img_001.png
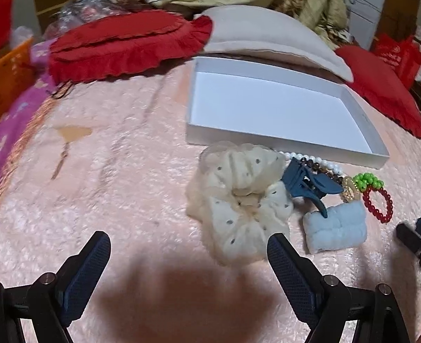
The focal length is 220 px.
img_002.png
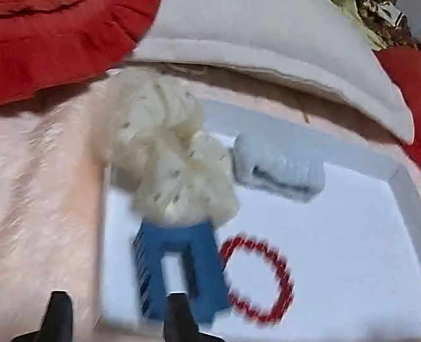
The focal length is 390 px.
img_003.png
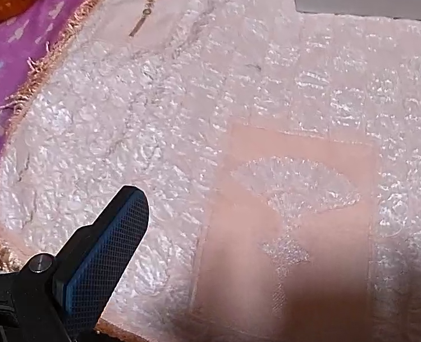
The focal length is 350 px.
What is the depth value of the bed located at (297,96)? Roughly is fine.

24 centimetres

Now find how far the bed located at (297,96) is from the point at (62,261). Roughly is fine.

20 centimetres

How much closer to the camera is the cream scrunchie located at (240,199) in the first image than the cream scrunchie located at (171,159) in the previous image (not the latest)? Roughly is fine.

4 centimetres

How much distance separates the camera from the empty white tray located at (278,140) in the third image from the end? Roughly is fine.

26 centimetres

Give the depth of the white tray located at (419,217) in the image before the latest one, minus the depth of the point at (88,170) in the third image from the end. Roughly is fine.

16 centimetres

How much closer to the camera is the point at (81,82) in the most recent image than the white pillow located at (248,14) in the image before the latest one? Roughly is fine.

9 centimetres

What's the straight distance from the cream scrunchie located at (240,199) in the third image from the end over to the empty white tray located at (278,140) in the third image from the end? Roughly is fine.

10 centimetres

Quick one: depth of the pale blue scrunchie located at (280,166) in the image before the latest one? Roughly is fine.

32 centimetres

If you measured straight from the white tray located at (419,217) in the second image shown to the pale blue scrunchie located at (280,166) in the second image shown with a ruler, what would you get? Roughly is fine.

20 centimetres

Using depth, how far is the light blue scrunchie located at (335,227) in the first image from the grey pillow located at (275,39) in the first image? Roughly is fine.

42 centimetres

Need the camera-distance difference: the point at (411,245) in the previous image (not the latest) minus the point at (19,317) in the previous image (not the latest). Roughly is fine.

20 centimetres

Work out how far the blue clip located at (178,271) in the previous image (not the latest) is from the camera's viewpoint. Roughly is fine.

25 centimetres

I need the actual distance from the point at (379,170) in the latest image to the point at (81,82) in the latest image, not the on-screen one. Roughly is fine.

27 centimetres

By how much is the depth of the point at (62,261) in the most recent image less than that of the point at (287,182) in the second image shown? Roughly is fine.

24 centimetres

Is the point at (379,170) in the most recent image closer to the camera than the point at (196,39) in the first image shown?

yes

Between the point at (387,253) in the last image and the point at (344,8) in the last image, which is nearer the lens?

the point at (387,253) in the last image

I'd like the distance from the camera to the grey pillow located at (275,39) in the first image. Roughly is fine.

41 centimetres

